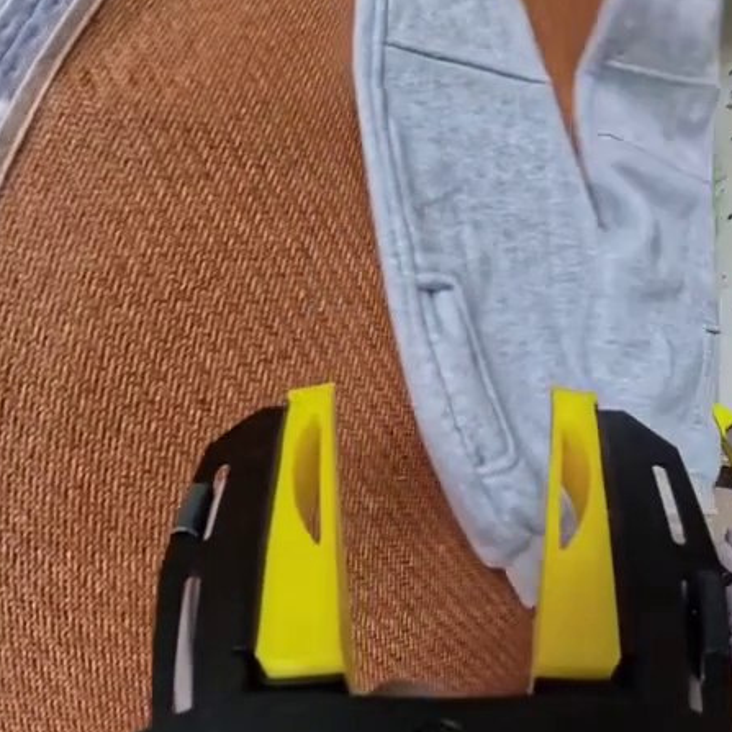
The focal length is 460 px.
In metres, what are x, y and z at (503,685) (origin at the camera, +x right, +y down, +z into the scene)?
(0.141, 0.355, 0.418)

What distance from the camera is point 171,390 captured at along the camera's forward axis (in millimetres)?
301

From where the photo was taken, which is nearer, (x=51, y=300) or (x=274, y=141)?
(x=51, y=300)

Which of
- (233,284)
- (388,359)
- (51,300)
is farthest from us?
(388,359)

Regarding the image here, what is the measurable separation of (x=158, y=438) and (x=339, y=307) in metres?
0.171

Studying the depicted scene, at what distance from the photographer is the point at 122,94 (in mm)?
277

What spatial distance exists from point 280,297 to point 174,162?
127 mm

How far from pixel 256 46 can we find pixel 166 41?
76 millimetres

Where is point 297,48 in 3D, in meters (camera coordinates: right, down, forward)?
(-0.070, -0.279, 0.354)

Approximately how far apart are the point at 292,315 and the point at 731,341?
2407 millimetres

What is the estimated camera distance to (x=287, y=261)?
350mm

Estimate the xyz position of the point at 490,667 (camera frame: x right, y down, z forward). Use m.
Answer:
(0.123, 0.322, 0.413)

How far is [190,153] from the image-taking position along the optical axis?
308 millimetres

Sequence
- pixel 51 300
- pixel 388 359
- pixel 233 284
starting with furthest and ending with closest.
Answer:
pixel 388 359 → pixel 233 284 → pixel 51 300

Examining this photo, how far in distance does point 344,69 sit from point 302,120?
0.265ft

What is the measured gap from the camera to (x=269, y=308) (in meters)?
0.342

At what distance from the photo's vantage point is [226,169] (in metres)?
0.324

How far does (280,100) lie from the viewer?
1.134 feet

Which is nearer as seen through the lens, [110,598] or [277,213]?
[110,598]

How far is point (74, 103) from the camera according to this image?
0.259m

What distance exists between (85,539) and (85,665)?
8.7 centimetres

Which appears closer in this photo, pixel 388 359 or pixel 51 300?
pixel 51 300

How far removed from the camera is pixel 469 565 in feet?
1.358
